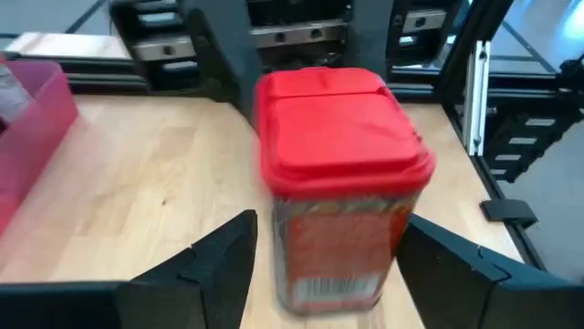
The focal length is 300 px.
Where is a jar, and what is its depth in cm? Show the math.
Pixel: (338, 183)
Edge pixels: (272, 196), (431, 178)
Span in the image = √((431 - 272)² + (196 - 178)²) = 160 px
Actual span ≈ 3.8 cm
Distance from the camera = focal length · actual span / span in the image = 300 · 3.8 / 160 = 7.1 cm
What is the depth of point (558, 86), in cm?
48.5
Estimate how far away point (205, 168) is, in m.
0.364
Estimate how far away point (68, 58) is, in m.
0.475
